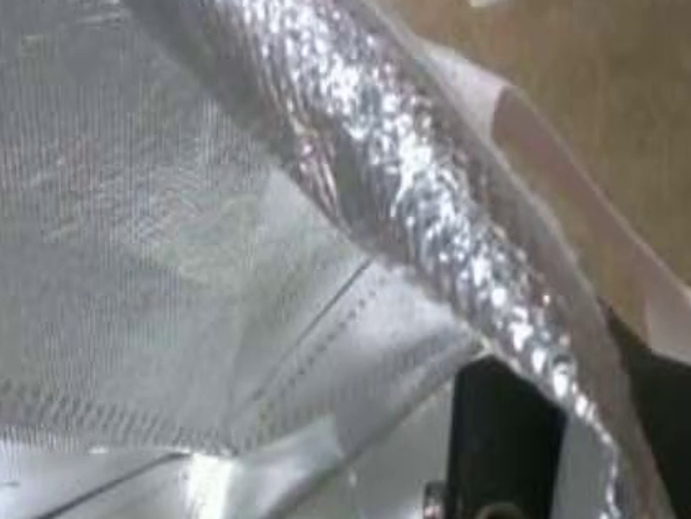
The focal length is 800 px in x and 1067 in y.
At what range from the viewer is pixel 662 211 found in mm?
717

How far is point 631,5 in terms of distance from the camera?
90.2cm

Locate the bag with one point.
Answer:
(33, 127)

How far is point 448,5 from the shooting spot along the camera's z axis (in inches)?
39.41

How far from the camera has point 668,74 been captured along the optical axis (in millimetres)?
823

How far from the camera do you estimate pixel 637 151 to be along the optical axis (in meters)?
0.77
